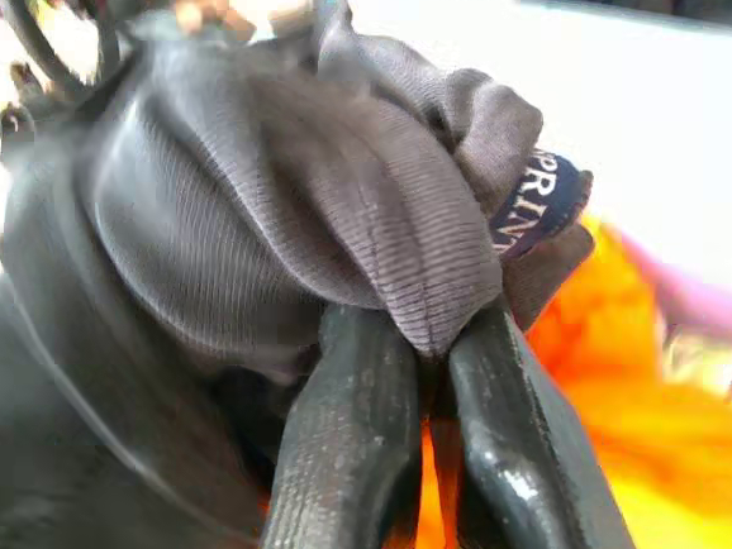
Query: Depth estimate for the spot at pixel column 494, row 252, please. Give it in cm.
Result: 6.8 centimeters.
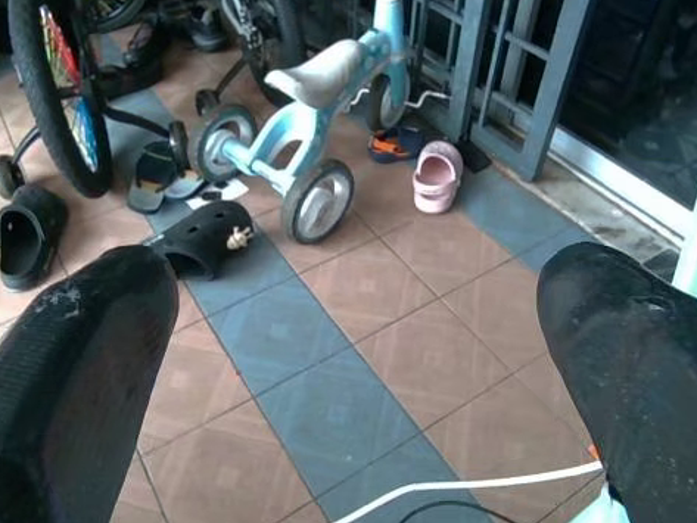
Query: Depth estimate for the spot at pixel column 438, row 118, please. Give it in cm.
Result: 136.7 centimeters.
